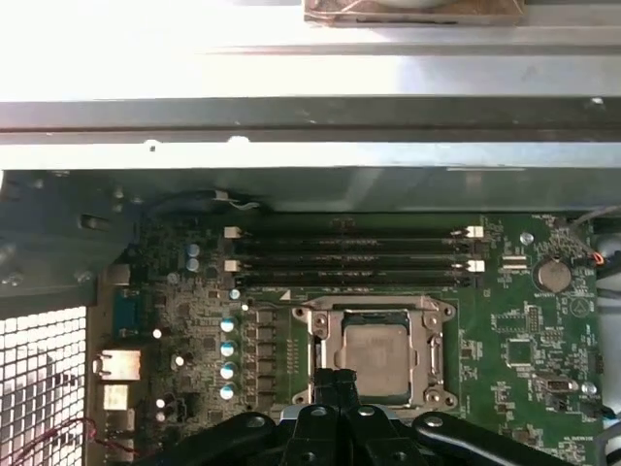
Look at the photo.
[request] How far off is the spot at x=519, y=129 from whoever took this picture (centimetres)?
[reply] Roughly 10.1 centimetres from the viewpoint.
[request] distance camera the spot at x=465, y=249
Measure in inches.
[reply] 9.2 inches from the camera.
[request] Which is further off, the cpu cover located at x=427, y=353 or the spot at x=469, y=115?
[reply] The cpu cover located at x=427, y=353 lies farther out.
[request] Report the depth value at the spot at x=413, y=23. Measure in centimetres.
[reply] Its depth is about 28.1 centimetres.
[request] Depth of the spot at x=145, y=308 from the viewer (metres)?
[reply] Depth: 0.246 metres.
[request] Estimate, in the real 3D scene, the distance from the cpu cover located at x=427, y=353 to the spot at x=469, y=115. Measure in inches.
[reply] The distance is about 6.9 inches.
